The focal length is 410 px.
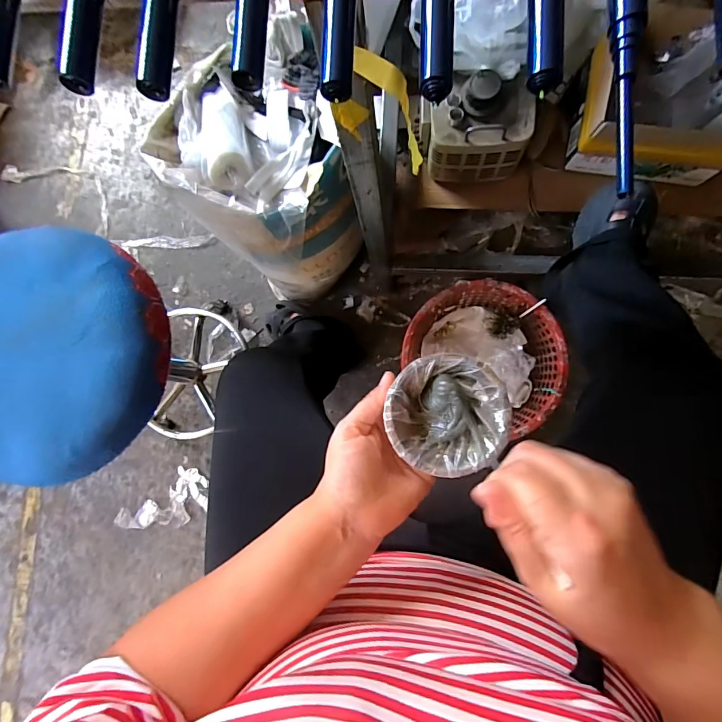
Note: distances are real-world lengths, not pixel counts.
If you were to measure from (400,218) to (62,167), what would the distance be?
0.939 meters

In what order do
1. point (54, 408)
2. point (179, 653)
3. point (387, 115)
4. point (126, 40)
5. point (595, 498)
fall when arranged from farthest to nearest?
point (126, 40), point (387, 115), point (54, 408), point (179, 653), point (595, 498)

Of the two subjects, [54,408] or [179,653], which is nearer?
[179,653]

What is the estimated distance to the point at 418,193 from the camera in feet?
3.035

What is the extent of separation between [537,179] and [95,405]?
896 mm

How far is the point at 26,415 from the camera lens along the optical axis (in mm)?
486

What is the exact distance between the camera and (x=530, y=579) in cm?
19.7

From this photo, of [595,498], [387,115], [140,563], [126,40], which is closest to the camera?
[595,498]

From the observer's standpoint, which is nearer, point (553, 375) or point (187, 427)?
point (553, 375)

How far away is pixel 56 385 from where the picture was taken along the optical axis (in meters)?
0.483

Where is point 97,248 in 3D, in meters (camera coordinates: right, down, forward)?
(-0.331, -0.140, 0.518)

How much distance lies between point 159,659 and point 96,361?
346 mm

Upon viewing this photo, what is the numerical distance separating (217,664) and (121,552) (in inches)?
37.39

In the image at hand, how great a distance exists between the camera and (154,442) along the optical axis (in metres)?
1.042

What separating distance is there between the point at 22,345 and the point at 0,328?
35 millimetres

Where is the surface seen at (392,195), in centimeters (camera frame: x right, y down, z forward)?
(6.7, -34.7, 86.8)

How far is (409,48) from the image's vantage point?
88.4 centimetres

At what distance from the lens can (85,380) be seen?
19.35 inches

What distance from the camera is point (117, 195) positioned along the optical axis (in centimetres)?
110.3

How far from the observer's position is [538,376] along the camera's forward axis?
77.8 cm

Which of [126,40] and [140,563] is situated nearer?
[140,563]

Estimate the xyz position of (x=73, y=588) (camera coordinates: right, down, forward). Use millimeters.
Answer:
(-711, 564, 1024)

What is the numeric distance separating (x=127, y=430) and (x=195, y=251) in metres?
0.686
